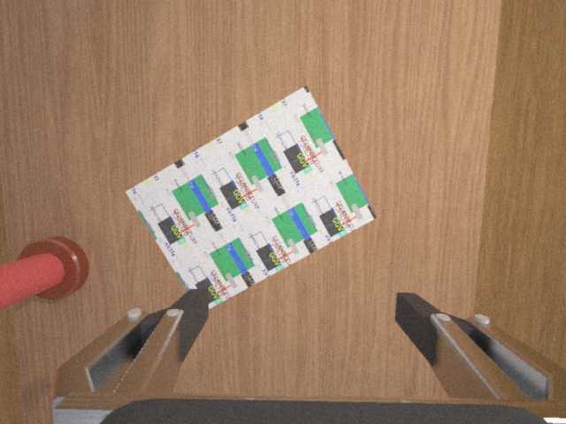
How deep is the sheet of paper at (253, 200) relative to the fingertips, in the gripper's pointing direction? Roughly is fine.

Around 25 cm

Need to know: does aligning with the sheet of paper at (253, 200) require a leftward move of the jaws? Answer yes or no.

Yes

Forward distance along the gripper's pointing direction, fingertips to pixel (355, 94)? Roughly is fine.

Around 25 cm

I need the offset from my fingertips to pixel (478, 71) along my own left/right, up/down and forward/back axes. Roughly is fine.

25 cm right, 21 cm up, 25 cm forward

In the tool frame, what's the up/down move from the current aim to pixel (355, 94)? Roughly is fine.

18 cm up

